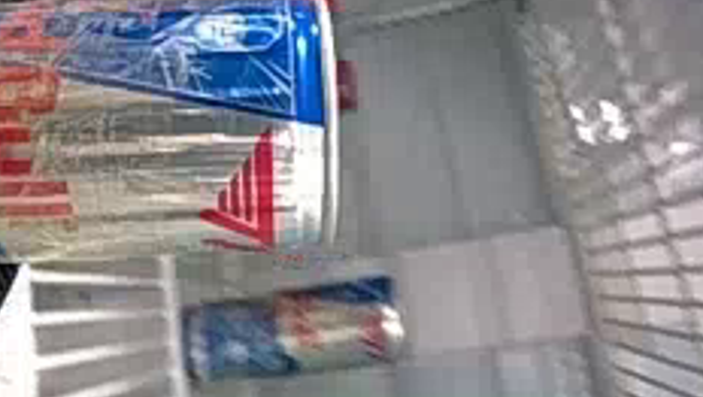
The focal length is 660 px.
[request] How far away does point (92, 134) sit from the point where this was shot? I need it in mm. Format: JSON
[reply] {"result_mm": 117}
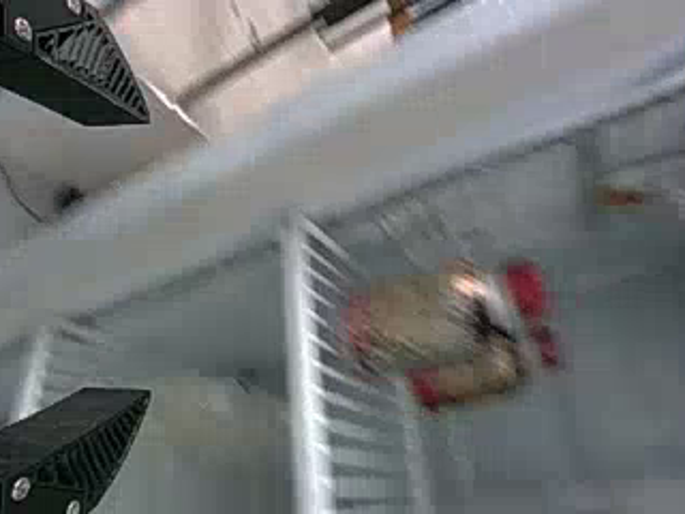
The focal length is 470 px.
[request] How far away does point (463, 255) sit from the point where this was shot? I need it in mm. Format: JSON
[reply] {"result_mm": 424}
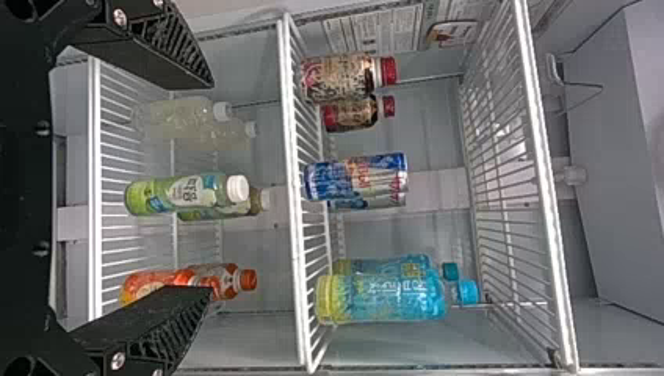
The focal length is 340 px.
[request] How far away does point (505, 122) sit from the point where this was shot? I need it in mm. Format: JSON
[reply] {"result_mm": 507}
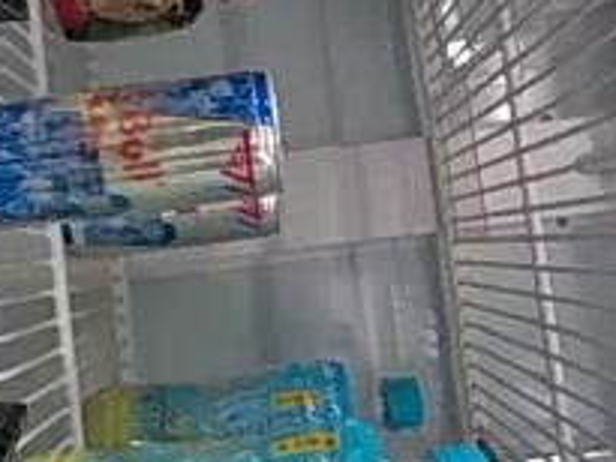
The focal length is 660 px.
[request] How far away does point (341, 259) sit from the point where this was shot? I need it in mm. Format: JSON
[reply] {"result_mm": 571}
